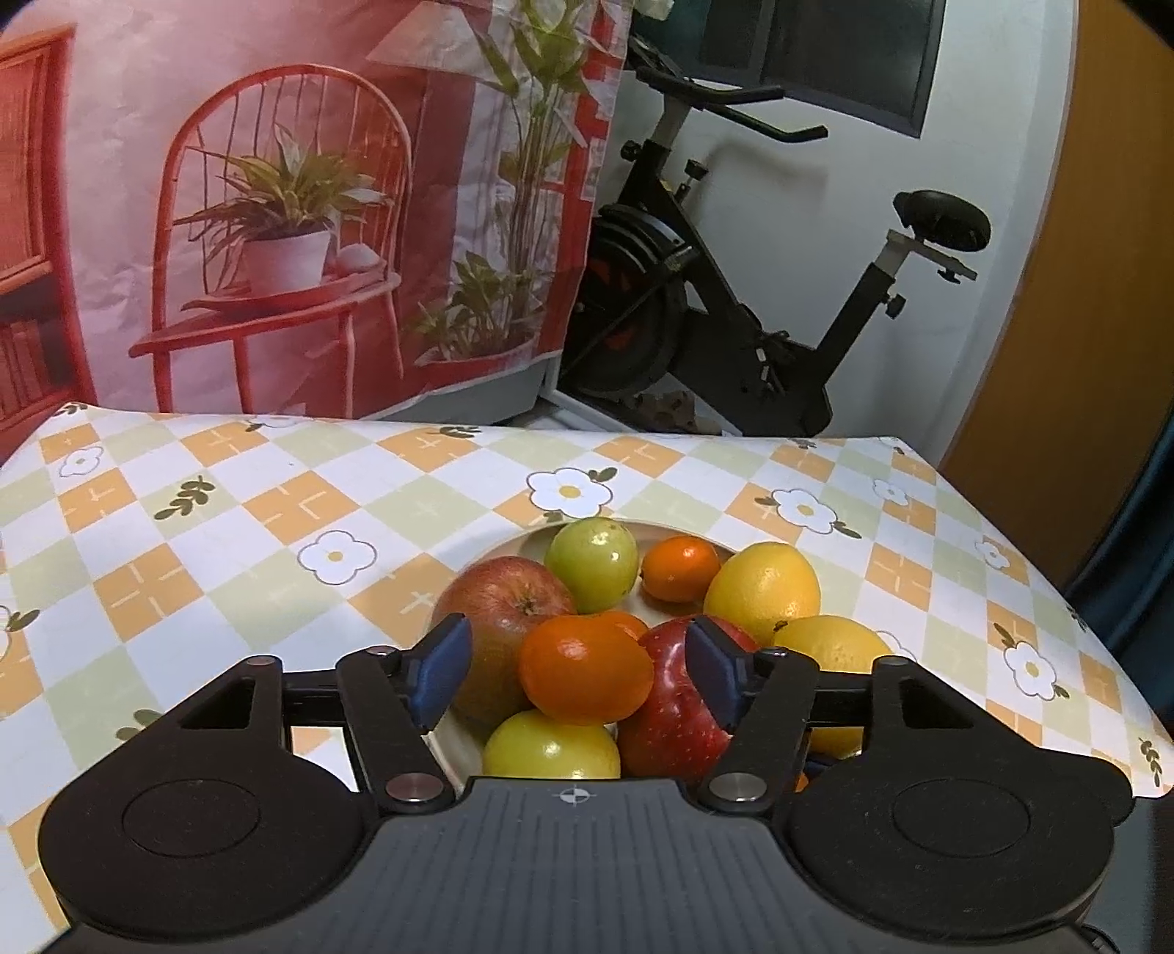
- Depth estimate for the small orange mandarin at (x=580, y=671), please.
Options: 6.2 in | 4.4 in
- 6.2 in
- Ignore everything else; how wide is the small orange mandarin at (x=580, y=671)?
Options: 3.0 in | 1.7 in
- 1.7 in
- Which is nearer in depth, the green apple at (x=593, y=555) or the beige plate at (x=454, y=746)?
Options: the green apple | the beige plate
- the beige plate
